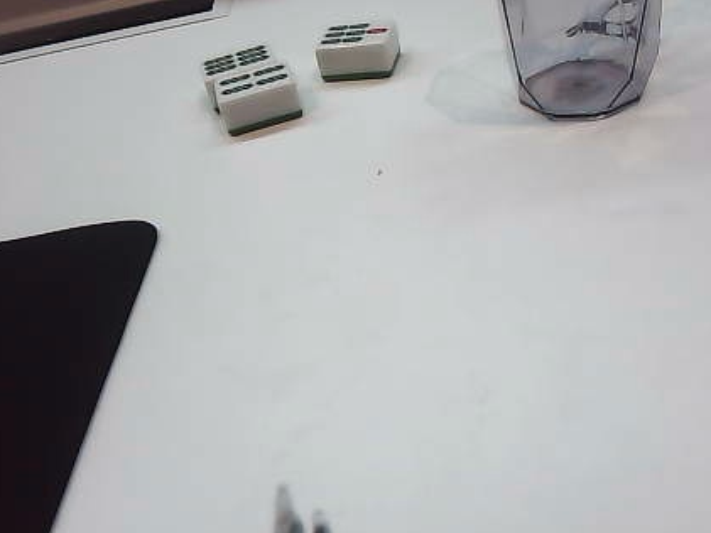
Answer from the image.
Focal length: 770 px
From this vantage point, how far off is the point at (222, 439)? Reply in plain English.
The point at (222, 439) appears at a camera distance of 265 millimeters.

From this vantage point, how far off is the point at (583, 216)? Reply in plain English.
The point at (583, 216) appears at a camera distance of 317 millimeters.

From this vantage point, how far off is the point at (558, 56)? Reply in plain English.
The point at (558, 56) appears at a camera distance of 358 millimeters.

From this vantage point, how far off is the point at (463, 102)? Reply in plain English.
The point at (463, 102) appears at a camera distance of 411 millimeters.

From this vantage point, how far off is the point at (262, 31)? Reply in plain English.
The point at (262, 31) appears at a camera distance of 544 millimeters.

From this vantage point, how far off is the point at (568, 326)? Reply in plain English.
The point at (568, 326) appears at a camera distance of 273 millimeters.

